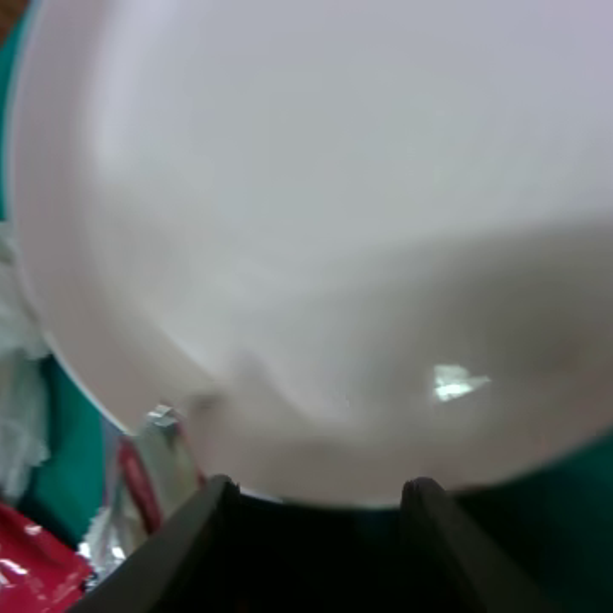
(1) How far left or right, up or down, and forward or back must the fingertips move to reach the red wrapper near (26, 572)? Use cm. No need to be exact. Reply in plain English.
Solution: That's 8 centimeters to the left, 5 centimeters down and 3 centimeters forward.
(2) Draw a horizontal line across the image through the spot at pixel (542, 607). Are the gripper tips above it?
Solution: Yes.
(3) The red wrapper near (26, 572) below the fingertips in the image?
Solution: Yes.
